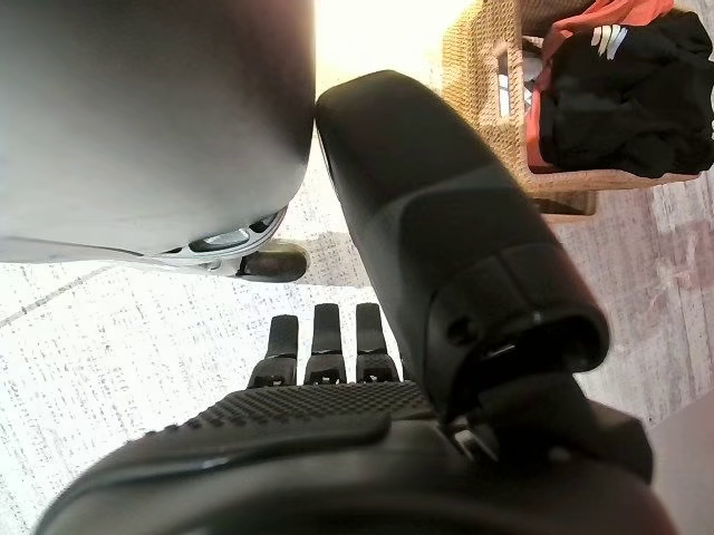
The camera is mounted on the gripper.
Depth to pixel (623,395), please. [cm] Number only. 106.6
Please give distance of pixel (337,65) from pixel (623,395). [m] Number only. 1.272
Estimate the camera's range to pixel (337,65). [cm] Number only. 76.9
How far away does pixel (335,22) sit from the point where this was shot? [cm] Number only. 75.9
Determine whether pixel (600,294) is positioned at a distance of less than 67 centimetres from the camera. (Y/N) N
